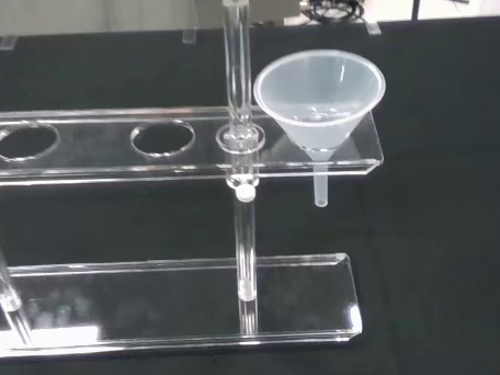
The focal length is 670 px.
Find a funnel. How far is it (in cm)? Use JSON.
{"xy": [320, 98], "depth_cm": 49.0}
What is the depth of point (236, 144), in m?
0.475
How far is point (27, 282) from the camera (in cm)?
62.3
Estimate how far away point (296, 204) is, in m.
0.705
